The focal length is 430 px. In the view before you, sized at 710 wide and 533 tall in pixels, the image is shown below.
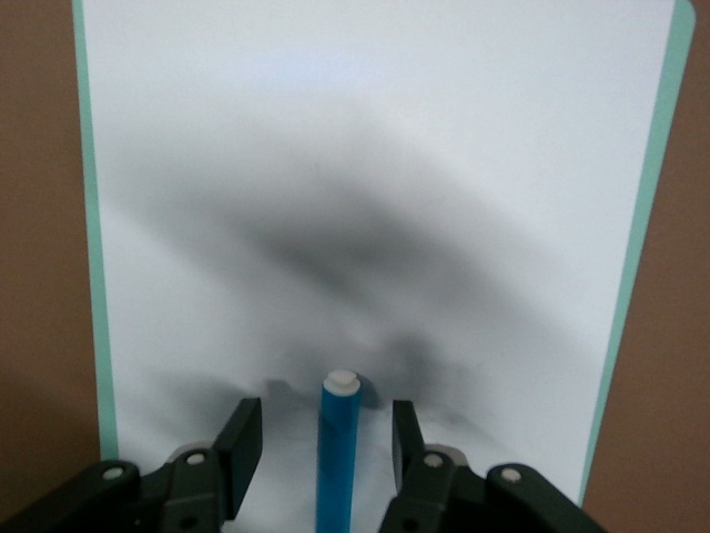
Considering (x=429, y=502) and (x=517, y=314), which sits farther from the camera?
(x=517, y=314)

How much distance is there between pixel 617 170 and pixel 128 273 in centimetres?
20.0

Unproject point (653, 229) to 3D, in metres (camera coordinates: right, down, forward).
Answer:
(0.118, -0.016, 0.169)

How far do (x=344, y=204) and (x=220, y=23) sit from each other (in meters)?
0.080

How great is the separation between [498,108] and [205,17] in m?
0.113

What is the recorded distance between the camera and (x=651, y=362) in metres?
0.182

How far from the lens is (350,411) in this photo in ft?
0.574

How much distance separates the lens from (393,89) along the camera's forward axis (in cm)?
15.9

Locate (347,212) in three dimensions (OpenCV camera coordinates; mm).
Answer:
(-4, -22, 169)

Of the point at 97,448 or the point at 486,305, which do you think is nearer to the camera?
the point at 486,305

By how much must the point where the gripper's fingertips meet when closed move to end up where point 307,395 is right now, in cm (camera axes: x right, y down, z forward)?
(-1.1, -0.4, 2.3)

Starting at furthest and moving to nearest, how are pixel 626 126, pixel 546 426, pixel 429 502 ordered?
pixel 546 426
pixel 626 126
pixel 429 502

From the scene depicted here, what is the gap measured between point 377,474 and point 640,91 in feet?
0.621

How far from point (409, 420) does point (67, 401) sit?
157 mm

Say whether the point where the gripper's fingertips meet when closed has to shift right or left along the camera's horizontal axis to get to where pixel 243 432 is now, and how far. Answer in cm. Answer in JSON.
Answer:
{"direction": "left", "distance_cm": 2.5}

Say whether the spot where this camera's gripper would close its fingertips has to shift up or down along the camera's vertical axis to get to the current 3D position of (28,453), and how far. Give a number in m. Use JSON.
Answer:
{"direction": "down", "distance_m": 0.026}

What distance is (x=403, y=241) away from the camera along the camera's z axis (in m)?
0.171

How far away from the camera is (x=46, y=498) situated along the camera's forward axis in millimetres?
100

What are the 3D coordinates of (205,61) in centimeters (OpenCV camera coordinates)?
(-5.7, -7.7, 15.9)

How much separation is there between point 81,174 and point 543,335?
0.199 m

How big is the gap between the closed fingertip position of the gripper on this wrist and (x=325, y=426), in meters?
0.016

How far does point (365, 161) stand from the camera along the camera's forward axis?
6.50 inches

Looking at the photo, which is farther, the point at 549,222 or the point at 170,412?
the point at 170,412

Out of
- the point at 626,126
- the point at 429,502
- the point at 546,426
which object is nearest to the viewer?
the point at 429,502

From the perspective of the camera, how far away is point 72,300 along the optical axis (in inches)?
7.15

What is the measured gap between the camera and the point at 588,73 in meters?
0.157

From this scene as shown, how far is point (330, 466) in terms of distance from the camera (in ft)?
0.600
